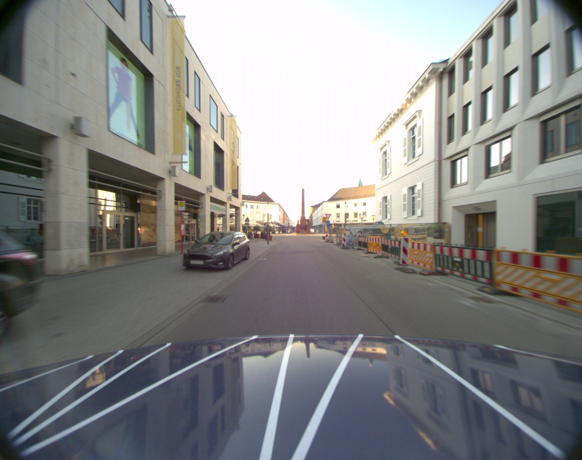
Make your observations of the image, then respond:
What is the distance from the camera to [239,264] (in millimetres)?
10023

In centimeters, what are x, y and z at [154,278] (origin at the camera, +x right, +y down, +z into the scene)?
(-466, 155, 691)

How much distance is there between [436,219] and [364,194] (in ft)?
192

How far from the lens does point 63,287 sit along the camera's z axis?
5948 mm

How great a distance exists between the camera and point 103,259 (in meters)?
10.3

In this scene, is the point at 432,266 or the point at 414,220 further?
the point at 414,220

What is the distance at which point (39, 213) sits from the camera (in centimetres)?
605

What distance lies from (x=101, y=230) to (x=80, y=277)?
550 cm

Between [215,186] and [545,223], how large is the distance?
45692 mm

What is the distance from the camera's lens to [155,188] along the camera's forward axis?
13066 mm

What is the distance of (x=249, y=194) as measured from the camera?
74444 millimetres

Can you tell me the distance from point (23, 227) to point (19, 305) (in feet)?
111

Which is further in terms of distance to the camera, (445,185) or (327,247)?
(327,247)

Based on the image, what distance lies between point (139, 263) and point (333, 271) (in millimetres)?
8898

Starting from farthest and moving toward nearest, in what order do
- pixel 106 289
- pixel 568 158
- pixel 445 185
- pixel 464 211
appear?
pixel 445 185 → pixel 464 211 → pixel 568 158 → pixel 106 289

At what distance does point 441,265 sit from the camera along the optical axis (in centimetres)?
666

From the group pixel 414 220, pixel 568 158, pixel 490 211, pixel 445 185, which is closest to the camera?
pixel 568 158

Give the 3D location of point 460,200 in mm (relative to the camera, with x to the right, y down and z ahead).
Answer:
(10887, -2085, 13202)

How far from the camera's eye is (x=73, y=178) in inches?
262

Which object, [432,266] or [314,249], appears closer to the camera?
[432,266]

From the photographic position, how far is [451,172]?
14284 millimetres

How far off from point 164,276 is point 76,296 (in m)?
2.35

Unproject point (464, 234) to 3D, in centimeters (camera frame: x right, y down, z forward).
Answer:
(1148, 15, 1357)
